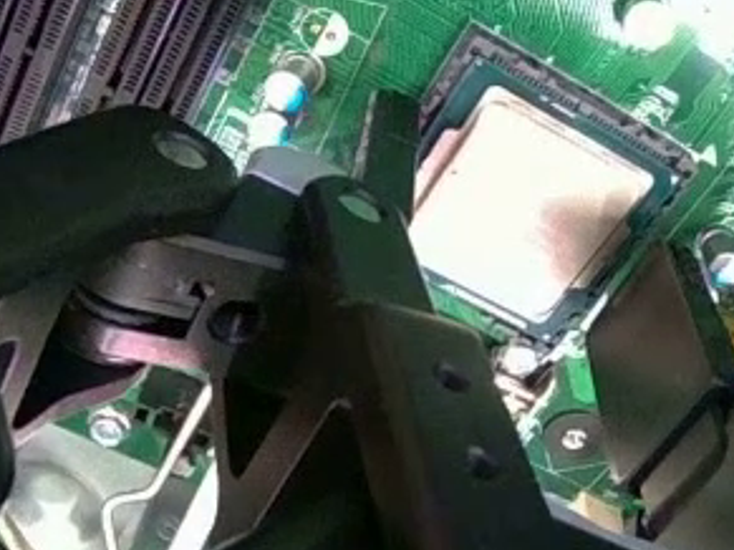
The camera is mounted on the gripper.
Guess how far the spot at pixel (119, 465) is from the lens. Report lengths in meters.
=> 0.213 meters
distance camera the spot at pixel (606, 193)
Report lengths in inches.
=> 6.0 inches
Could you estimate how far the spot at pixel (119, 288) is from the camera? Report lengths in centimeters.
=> 10.7 centimeters
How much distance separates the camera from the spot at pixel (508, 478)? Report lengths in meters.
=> 0.079 meters
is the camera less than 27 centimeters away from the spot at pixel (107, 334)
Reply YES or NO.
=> YES
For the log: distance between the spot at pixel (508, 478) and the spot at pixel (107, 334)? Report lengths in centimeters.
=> 5.1 centimeters
